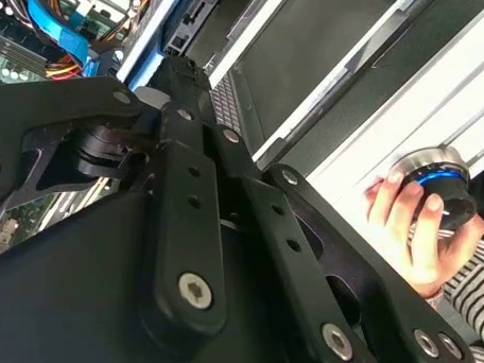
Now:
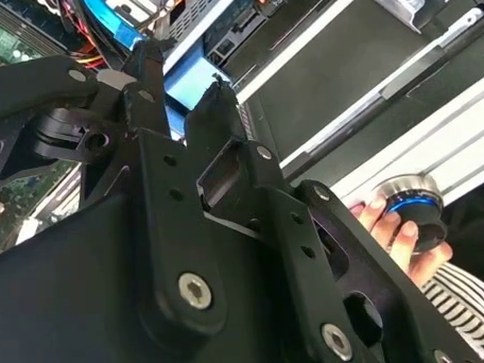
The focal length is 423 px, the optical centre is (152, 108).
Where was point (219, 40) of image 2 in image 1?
[173, 34]
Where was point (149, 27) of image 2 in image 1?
[124, 28]
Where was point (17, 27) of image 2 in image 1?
[2, 46]
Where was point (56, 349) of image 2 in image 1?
on the gripper
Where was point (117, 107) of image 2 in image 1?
moved
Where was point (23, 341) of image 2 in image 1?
on the gripper
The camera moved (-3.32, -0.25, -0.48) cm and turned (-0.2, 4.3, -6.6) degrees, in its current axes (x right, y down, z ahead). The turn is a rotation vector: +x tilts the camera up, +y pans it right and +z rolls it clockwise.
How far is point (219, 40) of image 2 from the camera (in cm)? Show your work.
Match in image 1: (173, 34)
Lens distortion: small
Corrected for the turn = (173, 34) rotated by (0.2, -4.3, 6.6) degrees = (150, 34)
Shift in x = 150 − 219 = -69 px
Pixels from centre = 150 − 152 = -2 px
Depth = (focal length × move right − pixels from centre × move ahead) / shift = (423 × (-3.32) − (-2) × (-0.48)) / (-69) = (-1404.36 − 0.96) / (-69) = -1405.32 / (-69) = 20.4 cm
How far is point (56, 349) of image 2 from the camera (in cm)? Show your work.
Match in image 1: it moves with the camera, so can't triangulate
Depth by eye ≈ 5.4 cm
